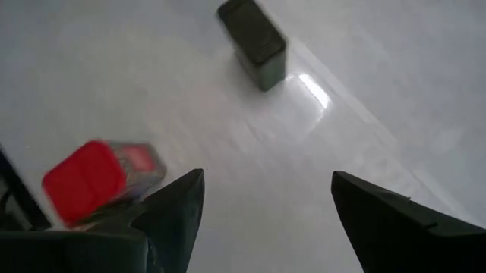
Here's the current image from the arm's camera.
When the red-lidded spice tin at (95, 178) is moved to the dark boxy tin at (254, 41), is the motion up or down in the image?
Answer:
up
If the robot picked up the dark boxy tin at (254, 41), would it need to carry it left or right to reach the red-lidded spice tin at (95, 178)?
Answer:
left
